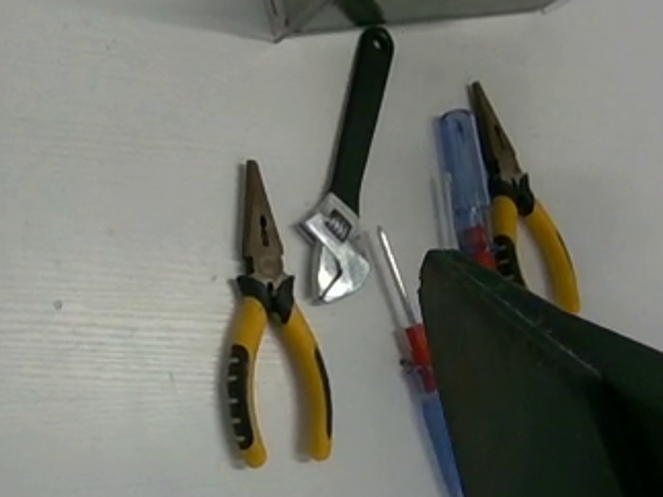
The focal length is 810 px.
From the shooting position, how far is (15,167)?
0.378 m

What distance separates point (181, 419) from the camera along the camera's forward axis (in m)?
0.400

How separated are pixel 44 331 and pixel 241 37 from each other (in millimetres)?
209

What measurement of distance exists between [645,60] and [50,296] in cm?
52.3

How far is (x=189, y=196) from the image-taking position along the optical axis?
1.404ft

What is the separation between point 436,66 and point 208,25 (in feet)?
0.556

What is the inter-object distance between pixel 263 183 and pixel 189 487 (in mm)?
167

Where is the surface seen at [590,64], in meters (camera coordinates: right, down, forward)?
(0.196, -0.142, 0.639)

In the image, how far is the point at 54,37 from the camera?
1.319 ft

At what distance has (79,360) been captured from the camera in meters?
0.377

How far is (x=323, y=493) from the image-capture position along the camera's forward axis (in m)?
0.436

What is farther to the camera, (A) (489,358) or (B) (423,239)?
(B) (423,239)

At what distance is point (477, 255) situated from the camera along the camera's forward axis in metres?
0.516

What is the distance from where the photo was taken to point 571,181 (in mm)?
596

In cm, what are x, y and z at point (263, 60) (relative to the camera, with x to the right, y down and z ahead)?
(-4.1, -11.2, 47.3)

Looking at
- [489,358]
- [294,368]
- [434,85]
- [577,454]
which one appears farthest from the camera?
[434,85]

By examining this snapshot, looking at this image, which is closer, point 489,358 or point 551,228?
point 489,358

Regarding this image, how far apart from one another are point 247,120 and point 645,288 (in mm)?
326

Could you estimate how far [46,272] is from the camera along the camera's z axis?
14.83 inches

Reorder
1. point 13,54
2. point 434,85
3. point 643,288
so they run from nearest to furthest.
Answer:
1. point 13,54
2. point 434,85
3. point 643,288

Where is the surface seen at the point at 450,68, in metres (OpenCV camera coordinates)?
(0.080, -0.123, 0.556)

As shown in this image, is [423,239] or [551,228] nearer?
[423,239]

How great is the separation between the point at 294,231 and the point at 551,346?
36.2 centimetres
